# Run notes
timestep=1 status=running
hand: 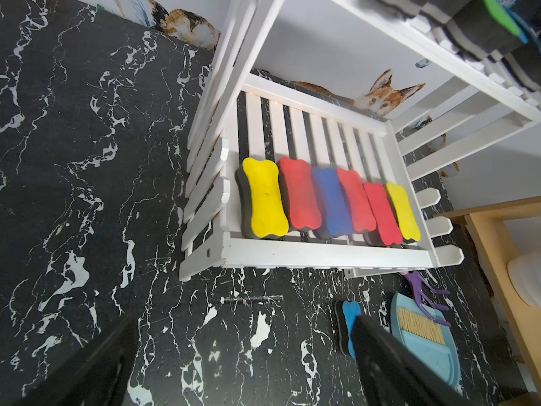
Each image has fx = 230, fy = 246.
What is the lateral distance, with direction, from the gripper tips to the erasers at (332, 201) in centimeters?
Estimate: 8.8 centimeters to the right.
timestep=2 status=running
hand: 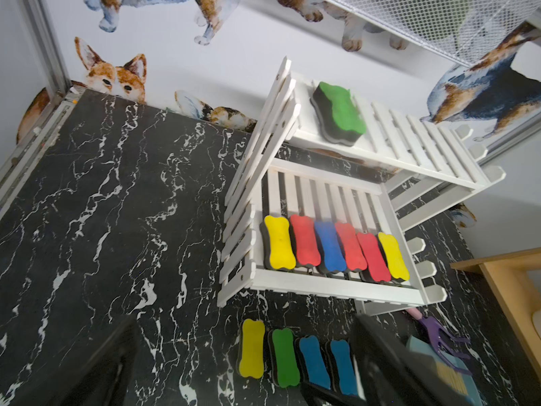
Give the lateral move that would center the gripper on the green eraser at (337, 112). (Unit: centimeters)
About 9.0 centimeters to the right, I think.
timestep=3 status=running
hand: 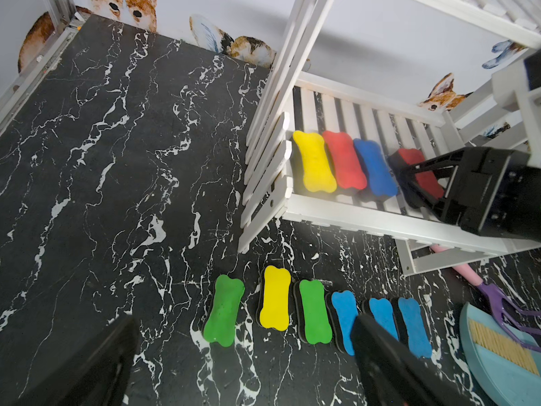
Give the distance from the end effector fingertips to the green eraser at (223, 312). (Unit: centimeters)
I estimate 19.5 centimeters.
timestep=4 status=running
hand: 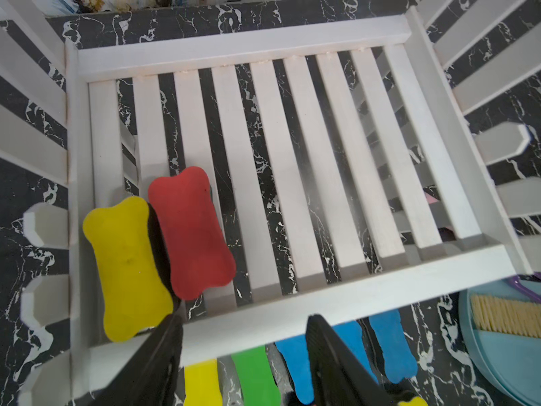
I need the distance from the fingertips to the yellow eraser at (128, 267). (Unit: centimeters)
It measures 7.4 centimeters.
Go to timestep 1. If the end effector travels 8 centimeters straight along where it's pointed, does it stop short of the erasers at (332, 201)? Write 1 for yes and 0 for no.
1
